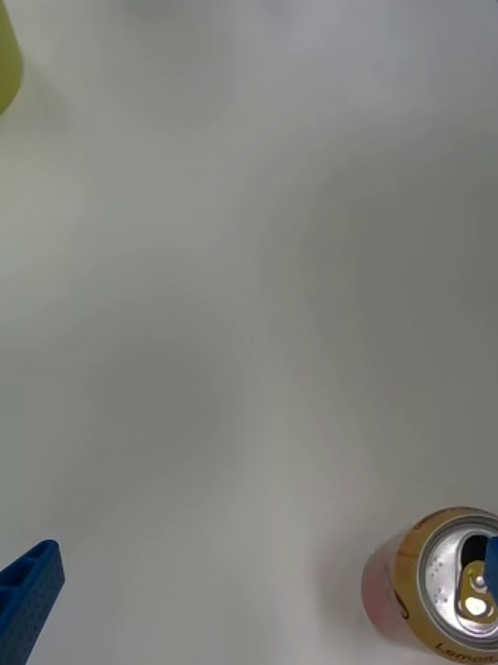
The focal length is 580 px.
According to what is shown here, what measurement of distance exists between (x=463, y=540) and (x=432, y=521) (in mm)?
15

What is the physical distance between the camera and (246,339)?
0.42 m

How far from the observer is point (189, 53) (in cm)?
55.4

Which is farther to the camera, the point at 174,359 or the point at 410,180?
the point at 410,180

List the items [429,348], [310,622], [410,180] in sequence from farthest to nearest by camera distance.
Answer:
[410,180]
[429,348]
[310,622]

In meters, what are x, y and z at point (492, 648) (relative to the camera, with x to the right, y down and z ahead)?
(0.098, 0.126, 0.215)

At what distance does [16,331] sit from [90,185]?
0.14m

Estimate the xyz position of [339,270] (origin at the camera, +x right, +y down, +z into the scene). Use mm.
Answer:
(69, -46, 444)

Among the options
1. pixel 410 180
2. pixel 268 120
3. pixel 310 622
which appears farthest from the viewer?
pixel 268 120

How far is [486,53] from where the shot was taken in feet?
1.79

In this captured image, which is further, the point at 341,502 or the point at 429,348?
the point at 429,348

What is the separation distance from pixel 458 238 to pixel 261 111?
203 millimetres

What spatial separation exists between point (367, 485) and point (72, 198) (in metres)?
0.32

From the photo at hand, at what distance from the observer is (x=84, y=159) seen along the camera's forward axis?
500 mm

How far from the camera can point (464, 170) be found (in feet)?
1.59

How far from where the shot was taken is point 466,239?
453mm

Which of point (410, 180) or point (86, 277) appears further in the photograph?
point (410, 180)

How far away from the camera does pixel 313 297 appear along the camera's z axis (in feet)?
1.42

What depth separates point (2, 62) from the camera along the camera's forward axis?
511mm

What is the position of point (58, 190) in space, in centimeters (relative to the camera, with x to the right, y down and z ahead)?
(-15.3, -11.3, 48.7)

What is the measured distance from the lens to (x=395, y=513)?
1.176 ft

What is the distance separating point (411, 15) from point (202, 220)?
11.90 inches

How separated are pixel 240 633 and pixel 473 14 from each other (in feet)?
1.90
